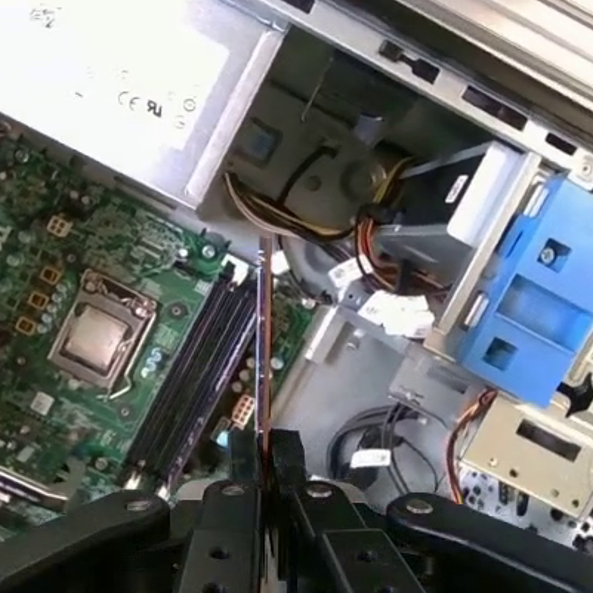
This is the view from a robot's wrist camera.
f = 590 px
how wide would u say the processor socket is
2.0 in
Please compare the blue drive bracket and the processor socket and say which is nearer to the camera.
the blue drive bracket
